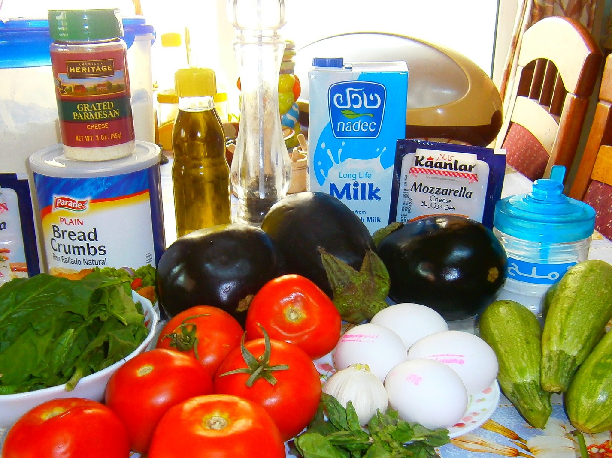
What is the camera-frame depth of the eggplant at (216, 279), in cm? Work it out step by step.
Opposite edges: (156, 271), (278, 271)
Real size across the view: about 10.0 cm
Size in pixels = 278 - 156 = 122 px
Focal length: about 660 px
Depth = focal length * real size / size in pixels = 660 * 10.0 / 122 = 54.1 cm
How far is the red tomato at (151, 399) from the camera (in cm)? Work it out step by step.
Opposite edges: (130, 449), (210, 376)
Real size across the view: about 6.9 cm
Size in pixels = sqrt((210 - 130)^2 + (449 - 376)^2) = 108 px
Depth = focal length * real size / size in pixels = 660 * 6.9 / 108 = 42.2 cm
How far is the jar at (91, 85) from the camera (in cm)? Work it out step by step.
Opposite edges: (82, 9), (99, 161)
Real size across the view: about 12.3 cm
Size in pixels = sqrt((99 - 82)^2 + (161 - 9)^2) = 153 px
Depth = focal length * real size / size in pixels = 660 * 12.3 / 153 = 53.1 cm
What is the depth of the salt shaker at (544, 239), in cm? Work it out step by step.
Opposite edges: (537, 179), (537, 315)
Real size across the view: about 11.7 cm
Size in pixels = 315 - 179 = 136 px
Depth = focal length * real size / size in pixels = 660 * 11.7 / 136 = 56.8 cm
